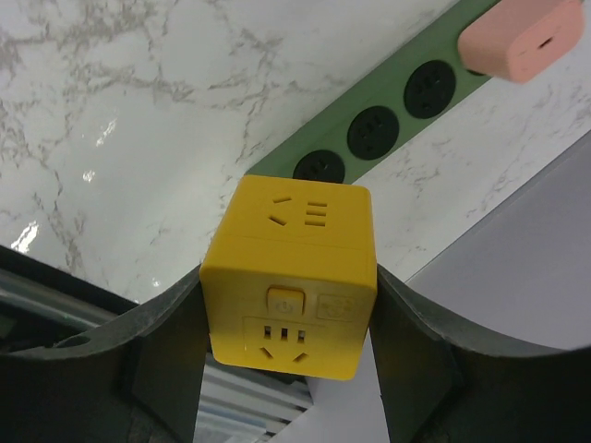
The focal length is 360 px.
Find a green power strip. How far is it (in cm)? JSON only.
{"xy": [399, 113], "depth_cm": 23.5}
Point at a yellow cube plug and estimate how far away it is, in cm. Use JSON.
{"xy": [291, 277], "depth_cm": 11.6}
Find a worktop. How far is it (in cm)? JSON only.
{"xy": [138, 92], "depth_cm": 21.4}
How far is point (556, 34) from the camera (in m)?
0.186
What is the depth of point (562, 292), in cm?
34.0
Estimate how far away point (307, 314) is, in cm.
12.4
